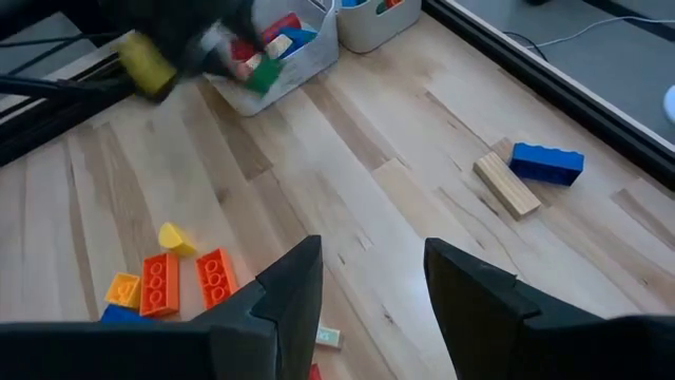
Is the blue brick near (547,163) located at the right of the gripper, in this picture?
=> Yes.
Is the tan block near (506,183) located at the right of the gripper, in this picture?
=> Yes.
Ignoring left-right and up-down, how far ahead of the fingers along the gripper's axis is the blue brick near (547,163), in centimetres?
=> Estimated 23.1 cm.
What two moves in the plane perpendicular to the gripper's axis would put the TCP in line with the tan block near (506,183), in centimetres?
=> To line the gripper up with the tan block near (506,183) in its own frame, it should move 15.9 cm right and 6.0 cm down.
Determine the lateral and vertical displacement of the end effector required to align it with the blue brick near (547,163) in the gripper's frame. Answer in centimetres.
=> The gripper should go 19.3 cm right and 3.6 cm down.
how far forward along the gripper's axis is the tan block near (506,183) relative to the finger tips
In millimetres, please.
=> About 240 mm along the axis.
